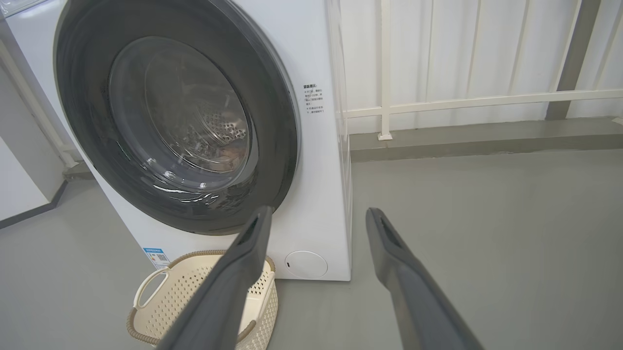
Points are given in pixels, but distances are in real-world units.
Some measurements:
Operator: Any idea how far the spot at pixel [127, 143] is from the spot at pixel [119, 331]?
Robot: 45.8 cm.
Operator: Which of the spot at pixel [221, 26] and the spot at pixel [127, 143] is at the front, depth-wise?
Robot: The spot at pixel [221, 26].
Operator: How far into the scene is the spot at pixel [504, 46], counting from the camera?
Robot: 92.5 cm.
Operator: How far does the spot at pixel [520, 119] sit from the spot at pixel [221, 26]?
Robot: 137.0 cm.
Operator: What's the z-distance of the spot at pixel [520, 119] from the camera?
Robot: 111.0 cm.
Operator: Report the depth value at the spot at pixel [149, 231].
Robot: 59.3 cm.
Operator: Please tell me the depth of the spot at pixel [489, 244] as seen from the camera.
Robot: 60.4 cm.
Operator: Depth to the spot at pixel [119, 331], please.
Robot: 55.2 cm.
